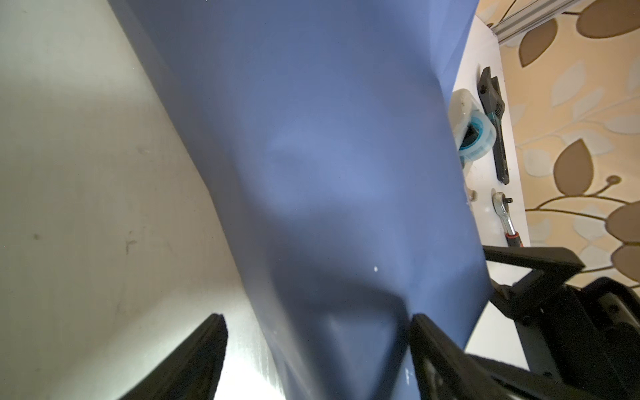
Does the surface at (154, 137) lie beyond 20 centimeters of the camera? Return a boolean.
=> False
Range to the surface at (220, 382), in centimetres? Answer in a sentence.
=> In camera coordinates, the surface at (220, 382) has a depth of 12.0 centimeters.
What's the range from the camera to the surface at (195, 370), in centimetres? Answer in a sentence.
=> From the look of it, the surface at (195, 370) is 7.3 centimeters from the camera.
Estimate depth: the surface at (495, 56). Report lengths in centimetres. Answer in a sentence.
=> From the lens, the surface at (495, 56) is about 48.2 centimeters away.
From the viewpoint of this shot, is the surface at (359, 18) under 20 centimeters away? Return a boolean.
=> True
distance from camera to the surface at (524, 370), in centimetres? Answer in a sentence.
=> The estimated depth of the surface at (524, 370) from the camera is 10.6 centimeters.
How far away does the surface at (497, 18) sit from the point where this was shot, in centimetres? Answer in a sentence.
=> The z-distance from the camera to the surface at (497, 18) is 50.9 centimeters.
